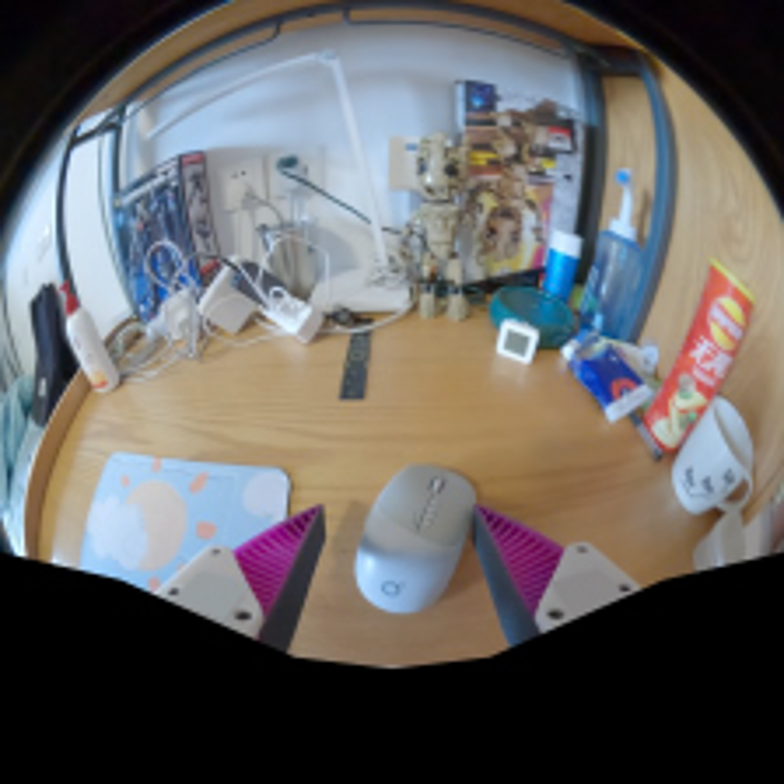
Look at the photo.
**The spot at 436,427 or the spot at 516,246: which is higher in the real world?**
The spot at 516,246.

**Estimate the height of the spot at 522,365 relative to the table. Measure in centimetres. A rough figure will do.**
Roughly 0 cm.

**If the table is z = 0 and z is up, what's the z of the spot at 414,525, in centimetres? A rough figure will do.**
Roughly 4 cm.

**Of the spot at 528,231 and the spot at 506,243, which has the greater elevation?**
The spot at 528,231.

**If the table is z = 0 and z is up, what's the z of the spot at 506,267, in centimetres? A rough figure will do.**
Roughly 5 cm.

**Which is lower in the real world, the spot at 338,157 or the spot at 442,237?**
The spot at 442,237.

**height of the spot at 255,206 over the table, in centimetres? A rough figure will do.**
Roughly 16 cm.

